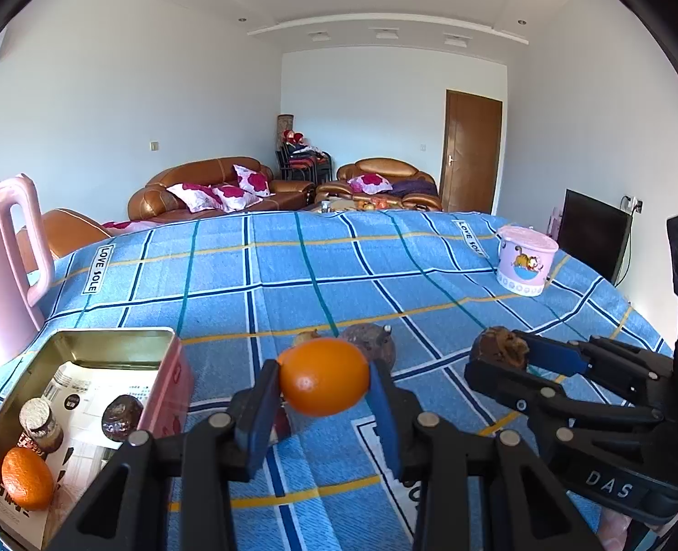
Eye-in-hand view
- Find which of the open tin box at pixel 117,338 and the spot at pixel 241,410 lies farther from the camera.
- The open tin box at pixel 117,338
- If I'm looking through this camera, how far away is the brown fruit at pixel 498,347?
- 12.8cm
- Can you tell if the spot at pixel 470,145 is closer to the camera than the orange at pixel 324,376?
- No
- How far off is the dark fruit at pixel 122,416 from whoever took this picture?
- 12.1cm
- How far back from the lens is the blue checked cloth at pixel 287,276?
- 33.3cm
